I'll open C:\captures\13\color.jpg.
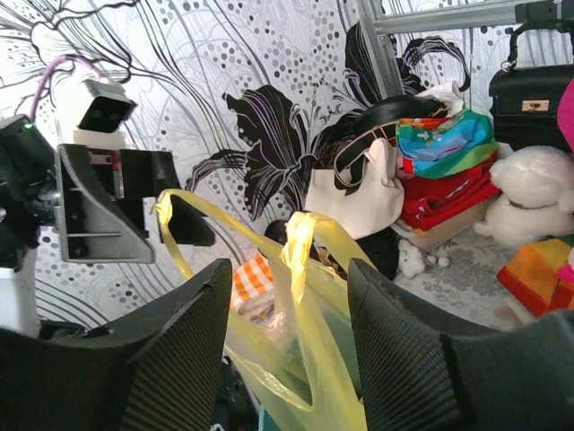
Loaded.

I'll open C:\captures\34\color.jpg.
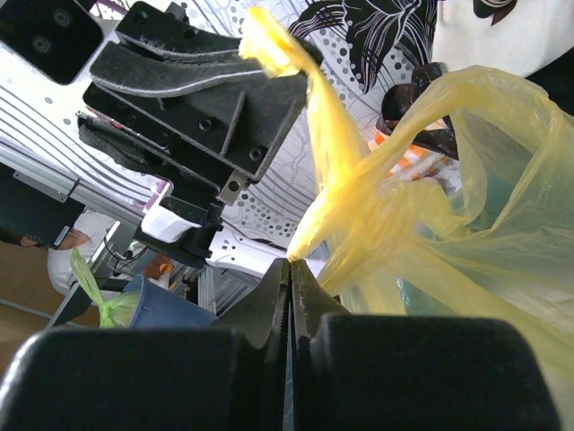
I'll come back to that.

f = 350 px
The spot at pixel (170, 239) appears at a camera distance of 54.9 cm.
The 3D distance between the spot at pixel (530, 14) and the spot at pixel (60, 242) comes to 104.5 cm.
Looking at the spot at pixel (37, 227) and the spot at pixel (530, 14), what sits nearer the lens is the spot at pixel (530, 14).
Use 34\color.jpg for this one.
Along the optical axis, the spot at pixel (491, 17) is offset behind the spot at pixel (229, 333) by 56.2 cm.
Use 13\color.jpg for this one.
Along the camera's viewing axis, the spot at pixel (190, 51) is 71.4 cm out.
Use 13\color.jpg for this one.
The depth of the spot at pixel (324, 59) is 85.6 cm.
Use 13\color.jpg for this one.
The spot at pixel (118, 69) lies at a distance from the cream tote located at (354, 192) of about 57.3 cm.
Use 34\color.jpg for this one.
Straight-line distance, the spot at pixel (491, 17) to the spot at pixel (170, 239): 66.2 cm.
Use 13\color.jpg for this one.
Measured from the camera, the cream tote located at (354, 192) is 85.8 cm away.
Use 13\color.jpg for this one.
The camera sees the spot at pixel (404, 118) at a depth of 79.5 cm.
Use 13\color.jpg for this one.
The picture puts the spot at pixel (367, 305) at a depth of 10.8 cm.
